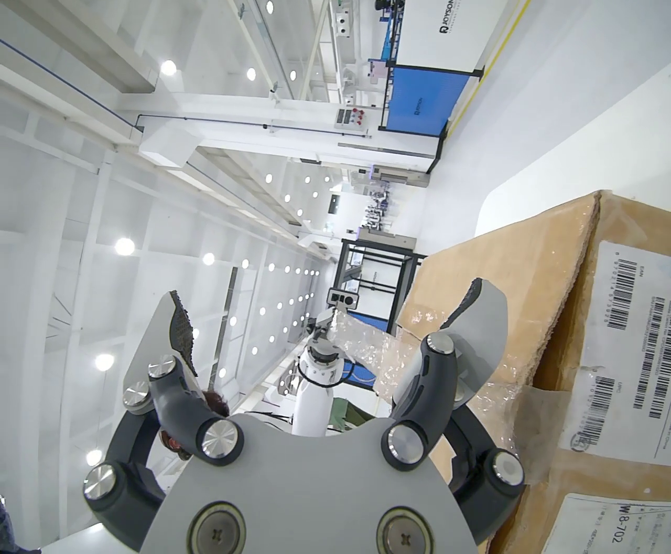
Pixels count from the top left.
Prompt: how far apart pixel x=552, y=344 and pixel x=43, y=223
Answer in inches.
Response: 152 inches

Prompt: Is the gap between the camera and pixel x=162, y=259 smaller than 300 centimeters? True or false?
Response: False

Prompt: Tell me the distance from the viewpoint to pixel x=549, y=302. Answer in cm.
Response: 12 centimeters

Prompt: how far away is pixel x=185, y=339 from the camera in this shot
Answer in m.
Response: 0.10 meters

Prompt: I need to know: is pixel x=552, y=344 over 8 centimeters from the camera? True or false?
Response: True

